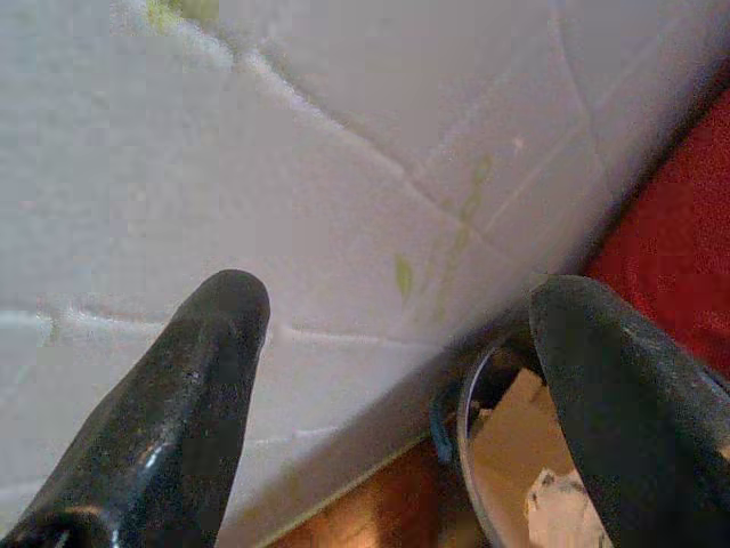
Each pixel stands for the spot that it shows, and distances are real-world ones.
Going straight from the spot at pixel x=457, y=85 to the spot at pixel x=38, y=69 covers 14.3 centimeters.
From the viewpoint, the spot at pixel x=38, y=69 is farther than the spot at pixel x=144, y=401 by approximately 4.5 centimeters.
Comparing the spot at pixel x=424, y=314 and the spot at pixel x=422, y=200, the more distant object is the spot at pixel x=424, y=314.
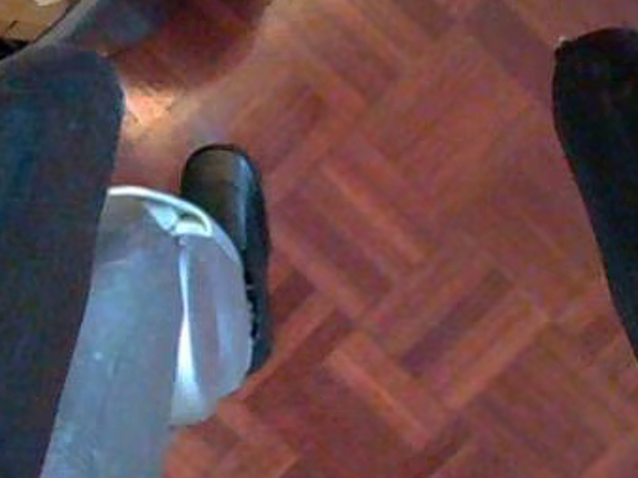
Going straight from the spot at pixel x=234, y=219 to the spot at pixel x=367, y=394 covers 20.9 centimeters.
Comparing the spot at pixel x=337, y=311 and the spot at pixel x=93, y=19, the more distant object is the spot at pixel x=337, y=311.
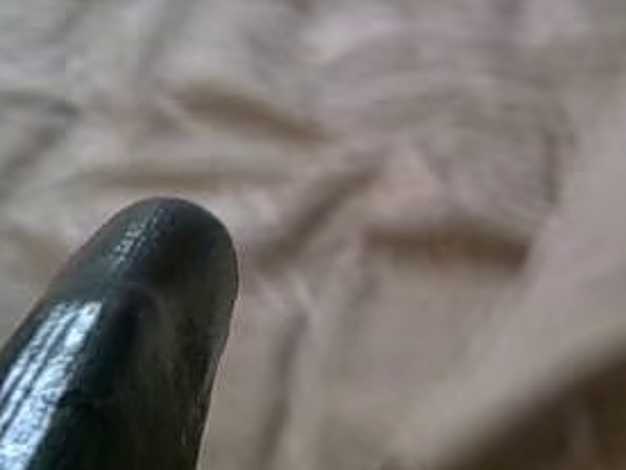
Going straight from the spot at pixel x=82, y=198 to the spot at pixel x=416, y=330 covers 18.1 centimeters.
Comparing the spot at pixel x=416, y=330 and the spot at pixel x=178, y=221, the more distant object is the spot at pixel x=416, y=330.
